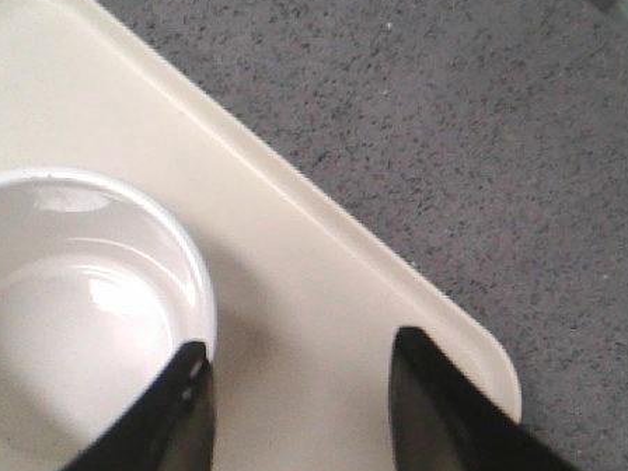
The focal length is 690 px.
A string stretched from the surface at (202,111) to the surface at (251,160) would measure 3cm.
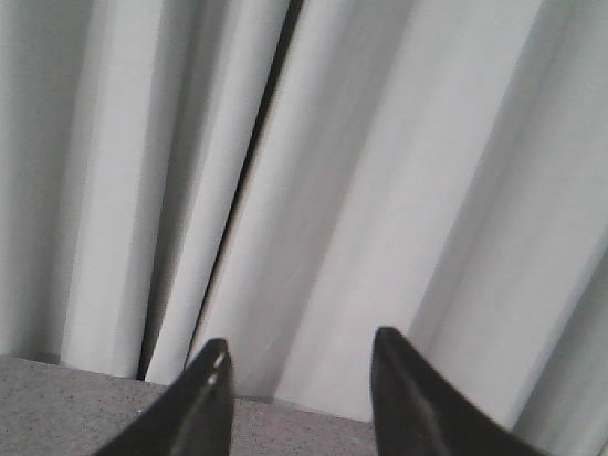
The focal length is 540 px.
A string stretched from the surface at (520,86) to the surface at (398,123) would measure 11cm.
